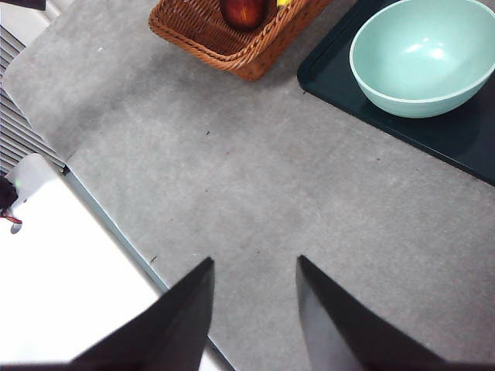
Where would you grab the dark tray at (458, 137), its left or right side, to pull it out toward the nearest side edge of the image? right
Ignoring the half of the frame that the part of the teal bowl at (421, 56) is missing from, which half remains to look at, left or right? right
